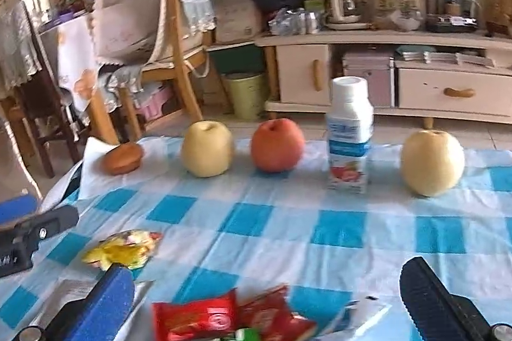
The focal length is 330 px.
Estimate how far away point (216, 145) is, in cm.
45.8
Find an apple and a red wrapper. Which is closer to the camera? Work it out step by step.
Apple: at (209, 146), depth: about 45.6 cm
Red wrapper: at (209, 317), depth: about 25.8 cm
Compare the depths: 25.8 < 45.6
Closer: red wrapper
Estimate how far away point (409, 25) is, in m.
1.223
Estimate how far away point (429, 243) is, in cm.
31.0
